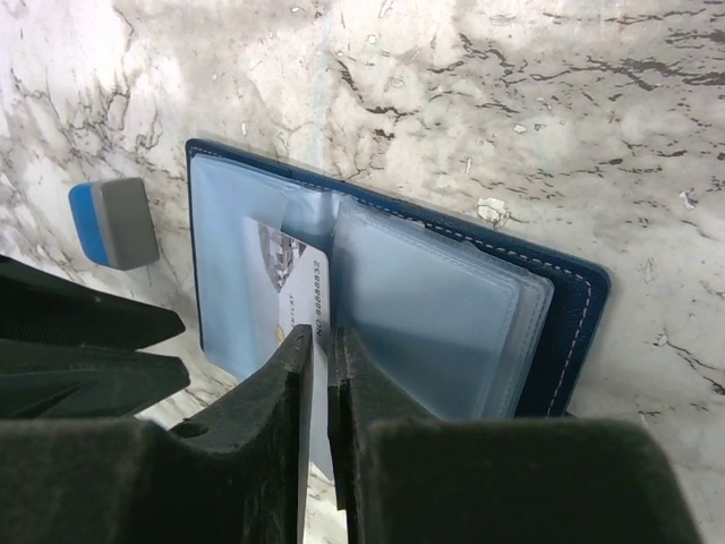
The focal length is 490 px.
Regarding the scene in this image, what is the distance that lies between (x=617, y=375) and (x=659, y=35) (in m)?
0.075

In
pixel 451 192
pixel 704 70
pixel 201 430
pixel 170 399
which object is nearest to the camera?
pixel 201 430

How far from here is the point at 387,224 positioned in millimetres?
141

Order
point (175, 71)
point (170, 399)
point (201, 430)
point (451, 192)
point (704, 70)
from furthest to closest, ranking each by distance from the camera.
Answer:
point (170, 399)
point (175, 71)
point (451, 192)
point (704, 70)
point (201, 430)

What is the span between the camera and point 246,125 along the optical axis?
177 mm

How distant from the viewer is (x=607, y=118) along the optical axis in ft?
0.346

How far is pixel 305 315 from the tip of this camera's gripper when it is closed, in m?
0.017

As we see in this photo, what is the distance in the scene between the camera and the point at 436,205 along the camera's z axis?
138 mm

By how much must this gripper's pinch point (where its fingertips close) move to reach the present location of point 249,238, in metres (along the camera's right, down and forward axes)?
(-0.029, -0.032, 0.030)

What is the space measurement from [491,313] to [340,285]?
0.164 feet

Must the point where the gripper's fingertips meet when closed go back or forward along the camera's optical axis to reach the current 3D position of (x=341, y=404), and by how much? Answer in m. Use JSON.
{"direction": "back", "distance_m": 0.056}

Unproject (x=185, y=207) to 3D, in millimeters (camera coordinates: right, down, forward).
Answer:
(-80, -29, 219)

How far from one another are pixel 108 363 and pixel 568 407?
0.158 metres

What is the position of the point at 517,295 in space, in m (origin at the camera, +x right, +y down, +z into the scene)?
(0.037, 0.006, 0.119)

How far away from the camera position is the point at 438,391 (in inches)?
5.51

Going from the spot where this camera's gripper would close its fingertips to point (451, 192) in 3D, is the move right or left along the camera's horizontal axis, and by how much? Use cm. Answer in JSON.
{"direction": "right", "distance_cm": 3.6}

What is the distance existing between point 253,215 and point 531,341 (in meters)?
0.104

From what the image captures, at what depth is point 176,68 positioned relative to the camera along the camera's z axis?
194mm

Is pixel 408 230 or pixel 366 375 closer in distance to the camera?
pixel 366 375

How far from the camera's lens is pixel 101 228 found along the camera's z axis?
0.752 feet

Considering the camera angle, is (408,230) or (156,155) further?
(156,155)

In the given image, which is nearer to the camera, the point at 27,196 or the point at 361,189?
the point at 361,189

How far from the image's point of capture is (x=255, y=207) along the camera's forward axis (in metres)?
0.174

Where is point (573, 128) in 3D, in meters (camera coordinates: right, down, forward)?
(0.047, -0.032, 0.110)

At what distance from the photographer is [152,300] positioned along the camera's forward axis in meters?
0.267

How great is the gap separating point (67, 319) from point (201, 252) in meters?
0.064

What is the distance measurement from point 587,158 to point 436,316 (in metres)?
0.054
